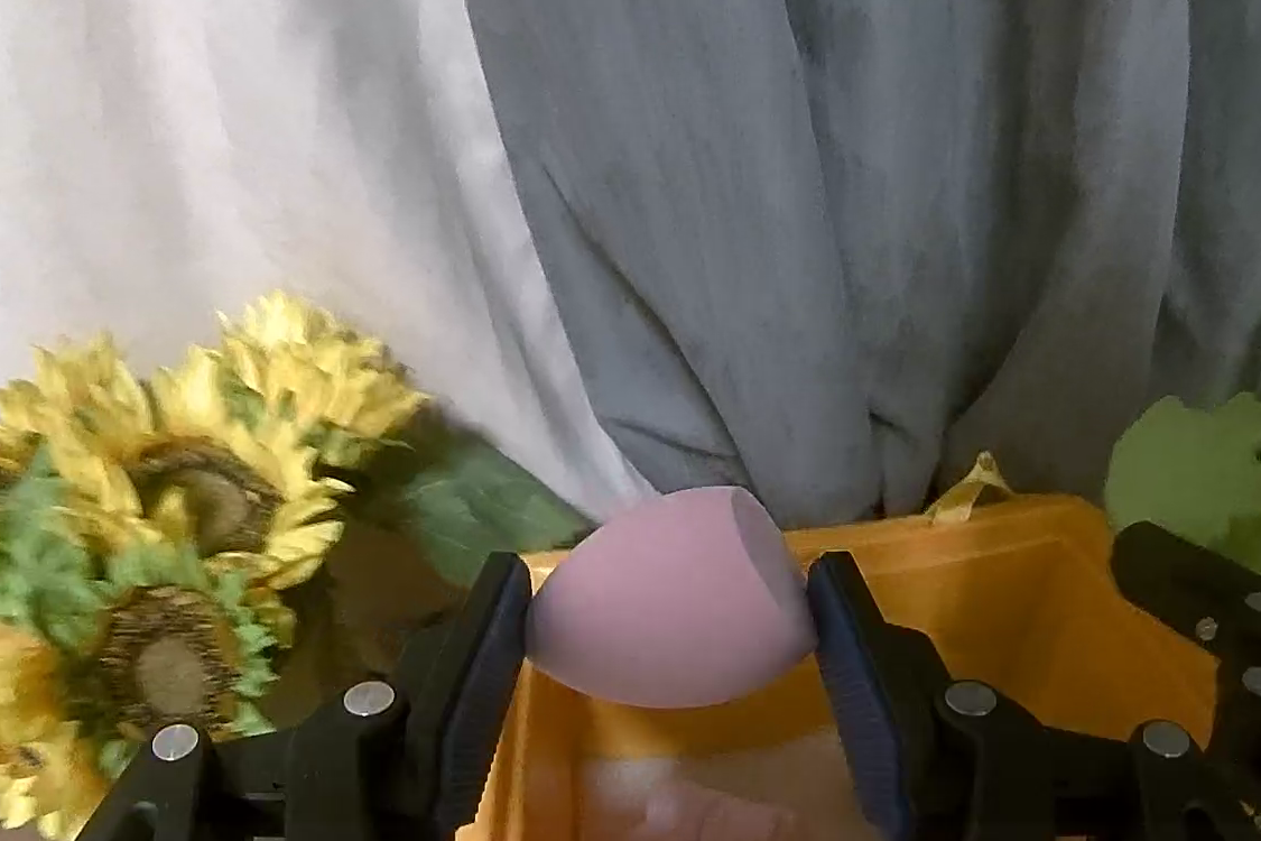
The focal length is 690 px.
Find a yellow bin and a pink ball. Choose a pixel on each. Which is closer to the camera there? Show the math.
Yellow bin: pixel (1009, 589), depth ≈ 31.0 cm
Pink ball: pixel (678, 603), depth ≈ 10.1 cm
Depths: 10.1 < 31.0
Closer: pink ball
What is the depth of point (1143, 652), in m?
0.232
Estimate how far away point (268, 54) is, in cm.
22.3
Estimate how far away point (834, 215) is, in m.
0.287
